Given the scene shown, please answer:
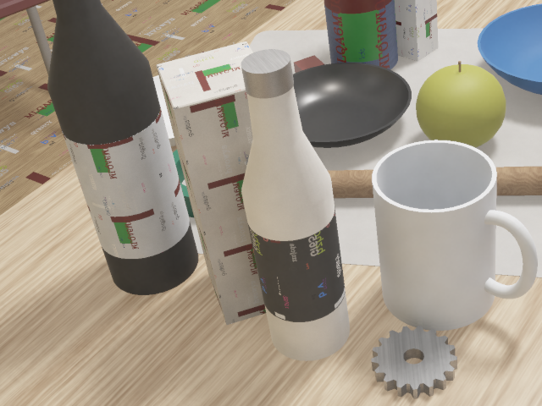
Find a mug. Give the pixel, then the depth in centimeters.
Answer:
(446,243), 59.1 centimeters

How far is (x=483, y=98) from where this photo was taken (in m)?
0.77

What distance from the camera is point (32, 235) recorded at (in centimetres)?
81.0

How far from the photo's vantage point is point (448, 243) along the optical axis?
591 mm

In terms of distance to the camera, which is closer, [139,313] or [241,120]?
[241,120]

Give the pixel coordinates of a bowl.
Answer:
(349, 102)

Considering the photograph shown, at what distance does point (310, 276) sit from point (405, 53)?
45.5 centimetres

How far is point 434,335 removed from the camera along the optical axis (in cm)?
62.6

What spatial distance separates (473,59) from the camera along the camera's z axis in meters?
0.95

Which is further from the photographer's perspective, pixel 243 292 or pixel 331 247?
pixel 243 292

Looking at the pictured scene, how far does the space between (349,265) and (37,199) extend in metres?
0.33

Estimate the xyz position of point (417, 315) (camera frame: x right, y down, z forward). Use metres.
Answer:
(0.108, 0.083, 0.639)

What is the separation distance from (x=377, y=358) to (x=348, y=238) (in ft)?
0.48

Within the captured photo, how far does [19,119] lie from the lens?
245.0 centimetres

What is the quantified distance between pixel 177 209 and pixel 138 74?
123mm

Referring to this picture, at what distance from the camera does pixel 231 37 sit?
266.9 centimetres

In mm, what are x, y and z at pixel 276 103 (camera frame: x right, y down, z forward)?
(3, -60, 524)

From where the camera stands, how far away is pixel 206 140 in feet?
1.90

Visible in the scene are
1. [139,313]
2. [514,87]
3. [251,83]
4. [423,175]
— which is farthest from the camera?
[514,87]
